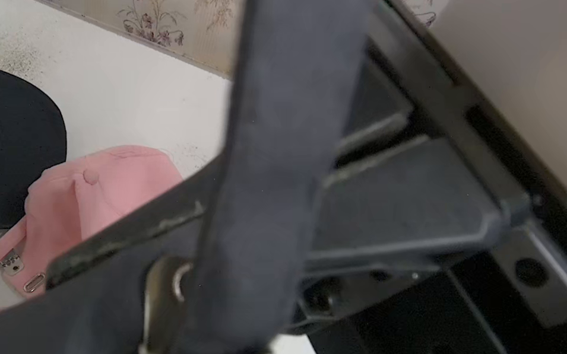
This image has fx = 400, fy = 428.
Which has more distance from the camera: the point at (102, 98) or the point at (510, 200)?
[A] the point at (102, 98)
[B] the point at (510, 200)
[A] the point at (102, 98)
How far does the camera sit from the point at (461, 120)?
[A] 2.3 inches
[B] 6.5 inches
[C] 11.0 inches
[D] 3.8 inches
[D] 3.8 inches
Give the depth of the point at (391, 178) relative to the camera.
[A] 3.3 inches
[B] 1.4 inches
[C] 2.1 inches
[D] 0.9 inches
[A] 3.3 inches
the point at (527, 270) further than 6 inches from cam
[A] Yes
[B] No
[B] No
Between the point at (510, 200) and the point at (102, 98), how far is it?
[A] 38.5 inches
[B] 11.5 inches
[C] 21.0 inches
[D] 6.3 inches
[C] 21.0 inches
Give me the depth of the point at (387, 72).
[A] 3.9 inches
[B] 2.3 inches
[A] 3.9 inches
How far off is the point at (478, 212) from whoever took this picture?
[A] 1.6 inches
[B] 3.3 inches
[C] 4.7 inches
[D] 2.3 inches
[B] 3.3 inches
